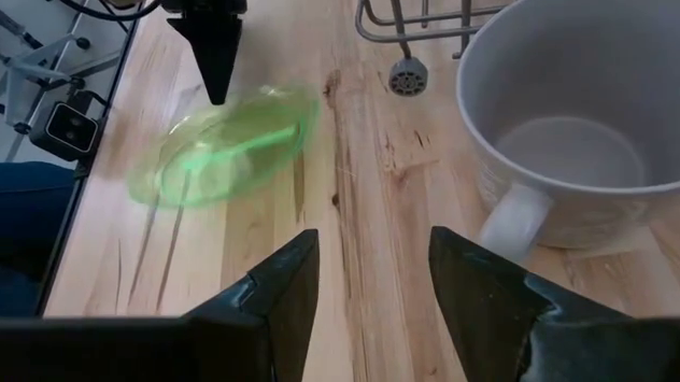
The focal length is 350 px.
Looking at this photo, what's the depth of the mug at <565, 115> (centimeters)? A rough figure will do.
About 22 cm from the camera.
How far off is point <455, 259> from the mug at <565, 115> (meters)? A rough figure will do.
Best guess: 0.19 m.
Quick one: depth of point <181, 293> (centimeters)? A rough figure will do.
Around 27 cm.
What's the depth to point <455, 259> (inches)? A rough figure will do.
It's roughly 3 in from the lens.
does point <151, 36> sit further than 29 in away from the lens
No
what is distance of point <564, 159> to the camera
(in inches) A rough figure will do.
Maybe 8 in.
